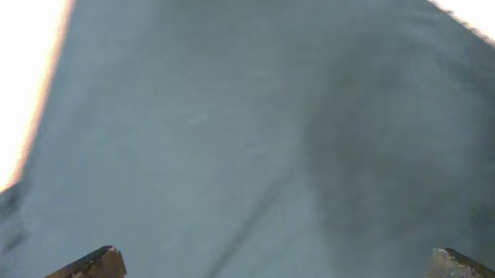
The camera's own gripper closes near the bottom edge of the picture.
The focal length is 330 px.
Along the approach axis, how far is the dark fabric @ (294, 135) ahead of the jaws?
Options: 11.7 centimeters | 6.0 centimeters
11.7 centimeters
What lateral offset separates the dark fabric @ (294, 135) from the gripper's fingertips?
Right: 1.2 centimeters.
